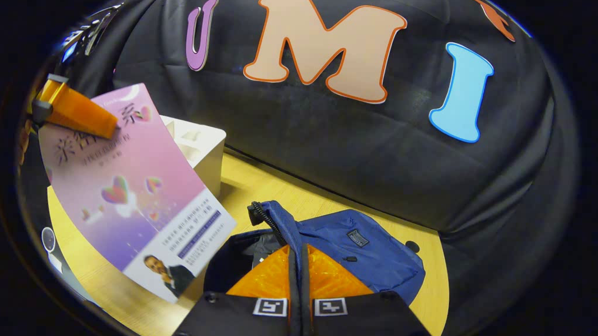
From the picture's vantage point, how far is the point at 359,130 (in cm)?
43.4

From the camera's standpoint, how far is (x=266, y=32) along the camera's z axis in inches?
13.88

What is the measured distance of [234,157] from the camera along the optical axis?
2.083 ft

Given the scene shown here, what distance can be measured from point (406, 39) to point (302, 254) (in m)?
0.478

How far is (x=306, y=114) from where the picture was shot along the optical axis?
1.506ft

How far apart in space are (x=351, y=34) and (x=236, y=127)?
44.7 centimetres

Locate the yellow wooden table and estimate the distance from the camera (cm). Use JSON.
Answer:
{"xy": [297, 194], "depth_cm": 54.2}

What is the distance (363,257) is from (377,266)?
0.125 feet

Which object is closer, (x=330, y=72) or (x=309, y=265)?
(x=309, y=265)

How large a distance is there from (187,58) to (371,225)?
76.7 centimetres

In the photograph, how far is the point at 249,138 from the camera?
22.43 inches

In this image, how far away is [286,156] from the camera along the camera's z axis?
1.831 feet

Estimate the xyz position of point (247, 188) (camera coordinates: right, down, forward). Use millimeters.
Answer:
(-145, 67, 516)

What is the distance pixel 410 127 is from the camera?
15.04 inches

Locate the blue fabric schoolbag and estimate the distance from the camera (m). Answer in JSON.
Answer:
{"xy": [370, 249], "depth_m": 0.341}

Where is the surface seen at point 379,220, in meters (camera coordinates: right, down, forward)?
(0.245, 0.183, 0.518)

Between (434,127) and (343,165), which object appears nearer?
(434,127)

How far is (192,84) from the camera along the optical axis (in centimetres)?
49.2

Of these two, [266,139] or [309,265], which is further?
[266,139]
